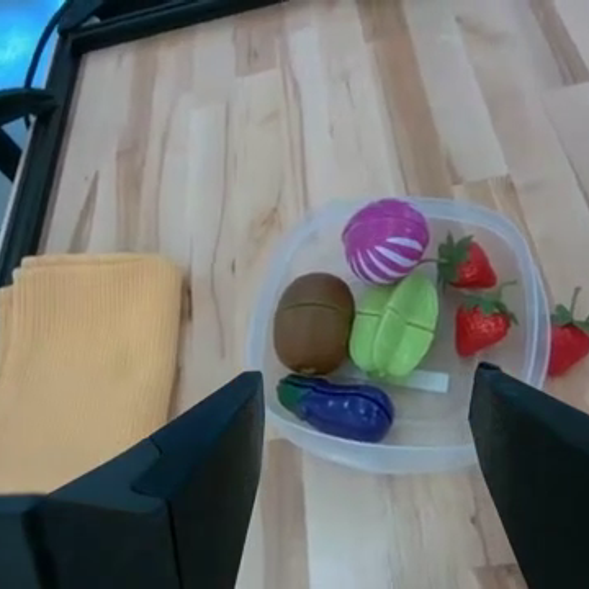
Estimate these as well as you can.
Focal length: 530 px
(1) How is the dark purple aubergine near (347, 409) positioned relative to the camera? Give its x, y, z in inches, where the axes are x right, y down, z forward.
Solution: [0.7, 2.5, 11.9]
